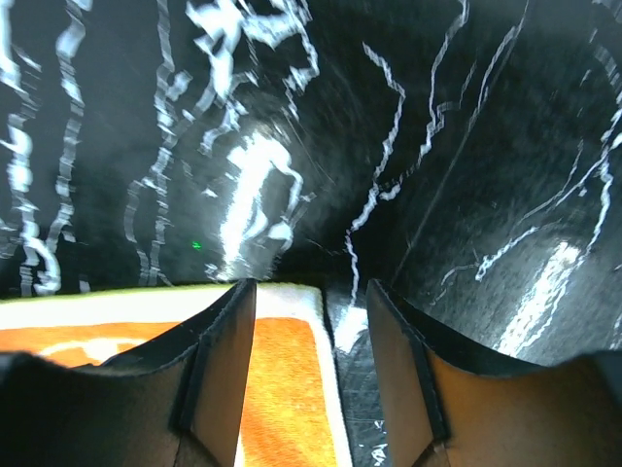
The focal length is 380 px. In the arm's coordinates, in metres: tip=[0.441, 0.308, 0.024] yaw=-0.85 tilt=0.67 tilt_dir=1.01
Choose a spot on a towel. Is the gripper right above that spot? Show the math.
Towel: pixel (293, 420)
Where the gripper would land: (315, 279)
Gap right in the image ~ -0.011 m
Gap up in the image ~ -0.072 m
Image right, in the arm's axes = (cos(yaw), sin(yaw)) = (cos(-0.85), sin(-0.85)) = (0.660, -0.751)
Image up, in the arm's axes = (-sin(yaw), cos(yaw)) = (0.751, 0.660)
Move = gap right * image right + gap up * image up = -0.011 * (0.660, -0.751) + (-0.072) * (0.751, 0.660) = (-0.061, -0.039) m
Goal = tip + move = (0.441, 0.308) + (-0.061, -0.039) = (0.380, 0.269) m
Length of the move = sqrt((-0.061)**2 + (-0.039)**2) = 0.072 m
Lined up (within 0.02 m)? 0.072 >= 0.02, so no
